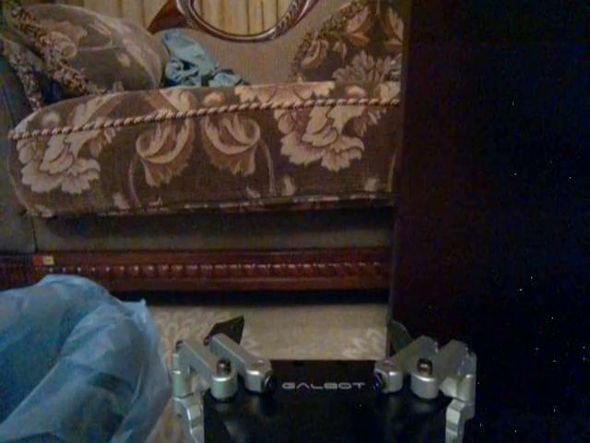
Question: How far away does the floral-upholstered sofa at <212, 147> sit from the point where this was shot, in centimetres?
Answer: Maybe 66.7 cm.

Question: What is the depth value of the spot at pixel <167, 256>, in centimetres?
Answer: The camera is 80.5 cm from the spot at pixel <167, 256>.

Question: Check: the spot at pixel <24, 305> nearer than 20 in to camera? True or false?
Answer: True

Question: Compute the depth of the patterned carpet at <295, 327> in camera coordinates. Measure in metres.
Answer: Maybe 0.807 m.

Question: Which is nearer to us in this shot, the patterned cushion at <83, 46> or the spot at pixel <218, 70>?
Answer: The patterned cushion at <83, 46>.

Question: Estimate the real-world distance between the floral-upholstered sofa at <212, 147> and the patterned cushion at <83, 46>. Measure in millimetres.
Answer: Straight line: 470 mm.

